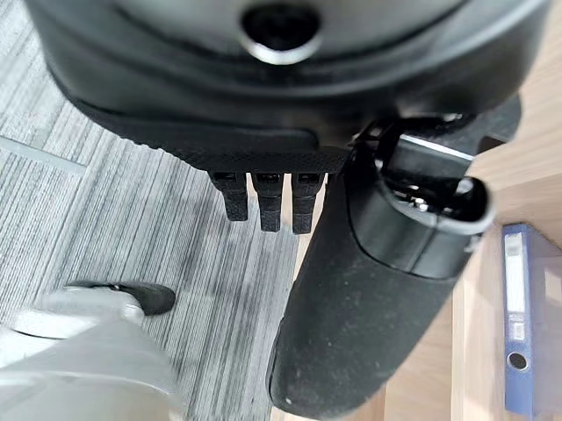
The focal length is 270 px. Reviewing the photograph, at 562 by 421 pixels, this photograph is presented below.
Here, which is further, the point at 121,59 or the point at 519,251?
the point at 519,251

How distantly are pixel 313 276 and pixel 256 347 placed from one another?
66.9cm

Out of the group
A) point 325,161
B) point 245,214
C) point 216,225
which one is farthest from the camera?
point 216,225

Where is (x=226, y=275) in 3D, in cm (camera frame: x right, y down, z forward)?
(-16.4, 13.3, 63.9)

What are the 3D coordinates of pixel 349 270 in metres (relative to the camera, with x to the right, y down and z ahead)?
(0.012, 0.011, 0.058)

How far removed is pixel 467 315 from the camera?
36.4 centimetres

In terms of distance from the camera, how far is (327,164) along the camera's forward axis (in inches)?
3.34

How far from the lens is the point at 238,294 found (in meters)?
0.649

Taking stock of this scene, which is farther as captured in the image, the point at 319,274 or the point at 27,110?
the point at 27,110

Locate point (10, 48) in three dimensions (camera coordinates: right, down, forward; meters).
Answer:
(-0.556, -0.338, 0.497)

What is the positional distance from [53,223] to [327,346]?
2.039 feet

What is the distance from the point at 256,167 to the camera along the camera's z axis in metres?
0.092

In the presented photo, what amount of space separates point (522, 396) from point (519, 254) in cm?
20.0

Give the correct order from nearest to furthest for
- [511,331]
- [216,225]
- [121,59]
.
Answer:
[121,59], [511,331], [216,225]

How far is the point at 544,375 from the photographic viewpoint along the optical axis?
1.233ft

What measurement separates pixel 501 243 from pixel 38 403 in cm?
58.1

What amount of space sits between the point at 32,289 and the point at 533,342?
2.645ft

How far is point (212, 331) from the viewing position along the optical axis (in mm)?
605

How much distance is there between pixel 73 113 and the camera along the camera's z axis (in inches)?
21.02

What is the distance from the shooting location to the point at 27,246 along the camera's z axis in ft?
1.523

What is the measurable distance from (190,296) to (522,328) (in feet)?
1.964

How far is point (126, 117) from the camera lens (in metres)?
0.055
